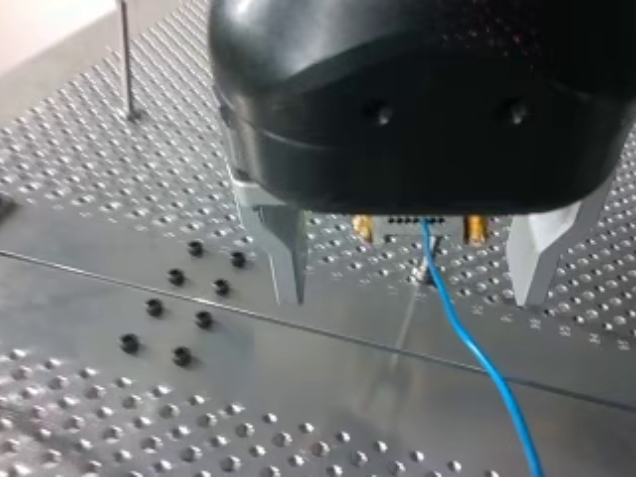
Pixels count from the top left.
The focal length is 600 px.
> distance camera the spot at (378, 436)
In mm, please.
roughly 320 millimeters
> Estimate the camera's range to the spot at (392, 432). In mm, please.
roughly 323 millimeters
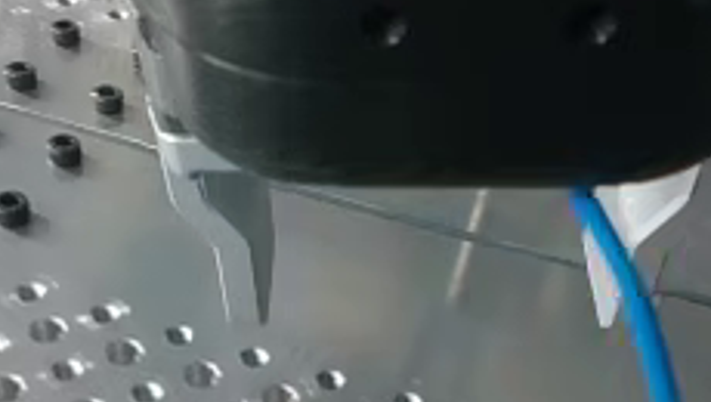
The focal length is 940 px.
> distance camera the spot at (183, 397)
In mm, please.
roughly 224 millimeters
> Estimate the camera's range to the spot at (561, 248). In mm, please.
roughly 288 millimeters
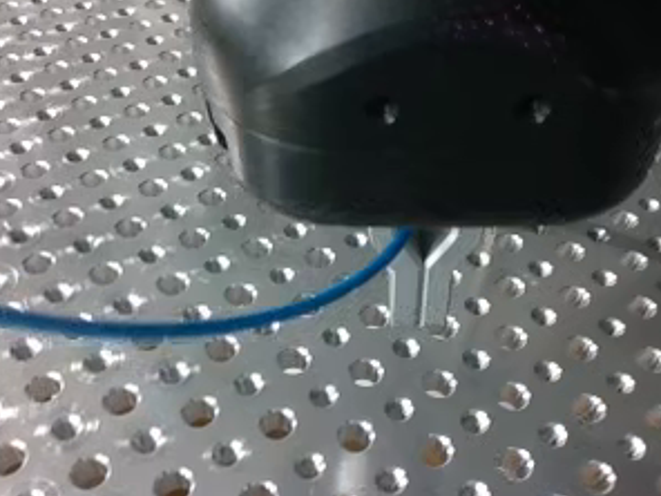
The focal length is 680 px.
> distance camera the spot at (570, 296)
In mm, please.
roughly 210 millimeters
> Estimate the camera's range to the spot at (48, 334). In mm, please.
roughly 190 millimeters
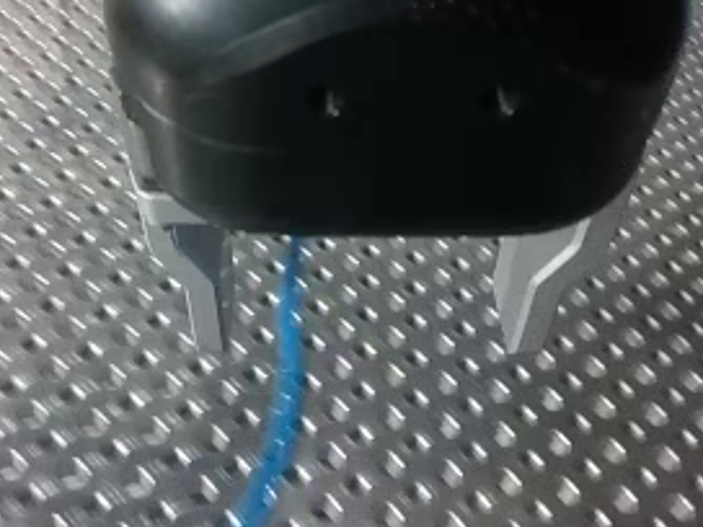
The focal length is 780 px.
> distance camera the spot at (642, 461)
In mm, please.
roughly 283 millimeters
> Estimate the camera's range to the spot at (585, 401). In mm, please.
roughly 299 millimeters
